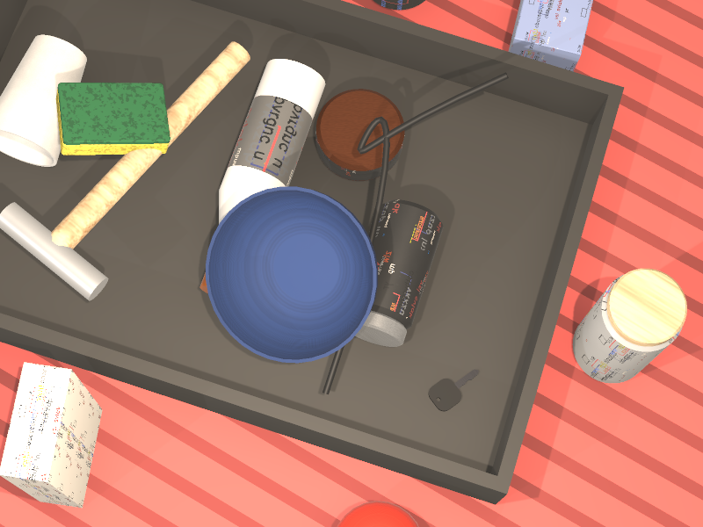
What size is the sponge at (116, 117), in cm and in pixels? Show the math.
Physical size ≈ 9.9 cm
Edges: (58, 119), (167, 117)
Apparent size = √((167 − 58)² + (119 − 117)²) = 109 px
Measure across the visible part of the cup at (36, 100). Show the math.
Physical size ≈ 12.4 cm
Edges: (19, 159), (55, 37)
Apparent size = √((55 − 19)² + (159 − 37)²) = 127 px
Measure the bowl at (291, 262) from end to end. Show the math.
Physical size ≈ 15.4 cm
Edges: (291, 186), (291, 362)
Apparent size = 362 − 186 = 176 px
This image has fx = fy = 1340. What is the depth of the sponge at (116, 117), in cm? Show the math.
Distance from the camera = focal length × physical size / apparent size = 1340 × 9.9 / 109 = 121.7 cm
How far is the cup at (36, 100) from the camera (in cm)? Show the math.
Distance from the camera = focal length × physical size / apparent size = 1340 × 12.4 / 127 = 130.8 cm
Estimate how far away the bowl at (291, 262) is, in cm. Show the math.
Distance from the camera = focal length × physical size / apparent size = 1340 × 15.4 / 176 = 117.2 cm
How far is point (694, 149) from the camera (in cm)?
132.0
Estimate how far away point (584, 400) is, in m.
1.242
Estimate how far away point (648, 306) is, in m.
1.110
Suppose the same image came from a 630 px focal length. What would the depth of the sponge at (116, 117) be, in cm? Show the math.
Distance from the camera = focal length × physical size / apparent size = 630 × 9.9 / 109 = 57.2 cm
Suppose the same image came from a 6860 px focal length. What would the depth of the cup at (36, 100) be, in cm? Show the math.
Distance from the camera = focal length × physical size / apparent size = 6860 × 12.4 / 127 = 669.8 cm
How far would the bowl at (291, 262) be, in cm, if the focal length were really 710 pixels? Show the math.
Distance from the camera = focal length × physical size / apparent size = 710 × 15.4 / 176 = 62.1 cm
